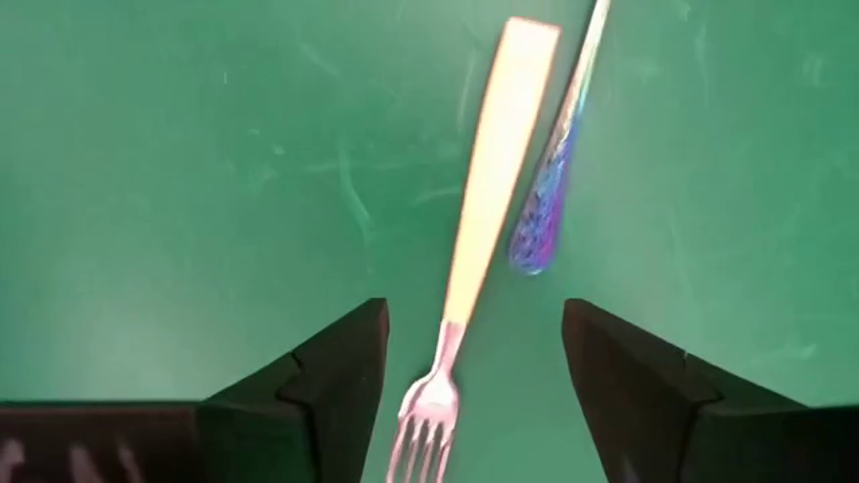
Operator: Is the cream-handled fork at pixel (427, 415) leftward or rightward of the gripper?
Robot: left
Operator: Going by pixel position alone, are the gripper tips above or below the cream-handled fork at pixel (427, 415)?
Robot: above
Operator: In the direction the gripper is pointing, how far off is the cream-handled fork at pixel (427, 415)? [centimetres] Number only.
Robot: 5.8
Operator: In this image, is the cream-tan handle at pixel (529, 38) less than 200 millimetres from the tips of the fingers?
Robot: yes
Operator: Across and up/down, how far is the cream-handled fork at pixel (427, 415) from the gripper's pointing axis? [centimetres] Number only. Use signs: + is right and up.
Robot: -1.3, -8.4
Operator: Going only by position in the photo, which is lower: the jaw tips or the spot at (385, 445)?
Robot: the spot at (385, 445)
